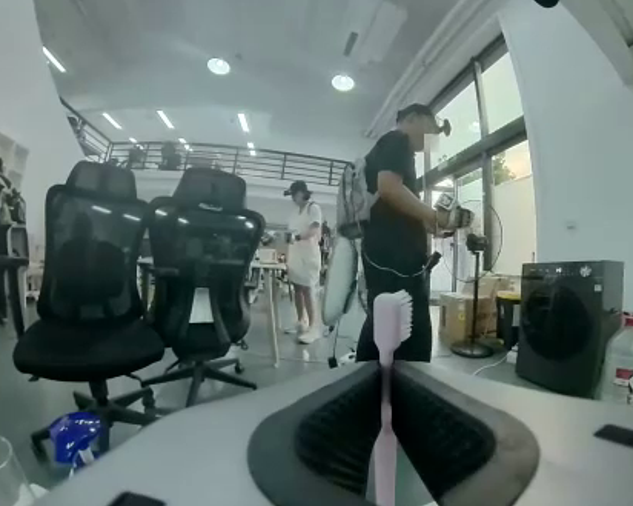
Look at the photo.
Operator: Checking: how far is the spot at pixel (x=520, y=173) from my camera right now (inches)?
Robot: 84.4 inches
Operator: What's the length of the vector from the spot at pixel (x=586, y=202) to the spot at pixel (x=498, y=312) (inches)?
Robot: 54.7 inches
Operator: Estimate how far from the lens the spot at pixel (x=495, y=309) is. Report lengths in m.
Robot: 1.908 metres
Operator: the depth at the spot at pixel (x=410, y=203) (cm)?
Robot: 86.2 centimetres
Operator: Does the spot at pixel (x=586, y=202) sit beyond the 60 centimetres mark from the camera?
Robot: Yes
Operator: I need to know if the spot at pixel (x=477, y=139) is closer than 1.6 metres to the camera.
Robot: No
